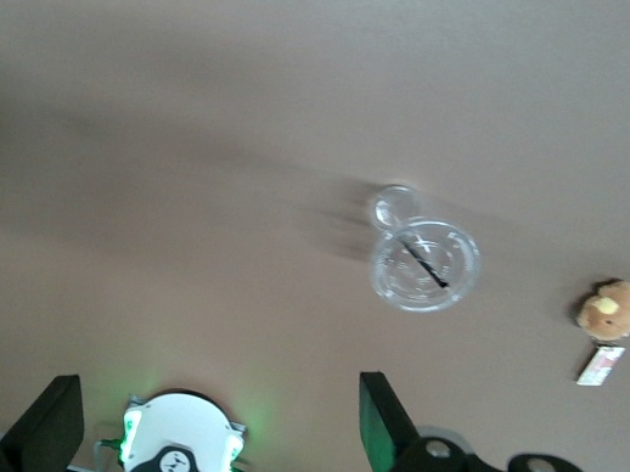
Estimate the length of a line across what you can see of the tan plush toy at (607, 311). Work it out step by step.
Real size ≈ 7.0 cm
Edge pixels: (607, 285), (607, 341)
Apparent size = 341 − 285 = 56 px
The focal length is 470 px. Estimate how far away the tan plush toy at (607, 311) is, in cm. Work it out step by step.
Distance = focal length × real size / apparent size = 470 × 7.0 / 56 = 58.8 cm
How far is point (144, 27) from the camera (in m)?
0.506
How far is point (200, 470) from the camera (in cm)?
62.8
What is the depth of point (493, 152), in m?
0.529
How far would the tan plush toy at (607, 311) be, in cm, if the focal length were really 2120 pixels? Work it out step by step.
Distance = focal length × real size / apparent size = 2120 × 7.0 / 56 = 265.0 cm
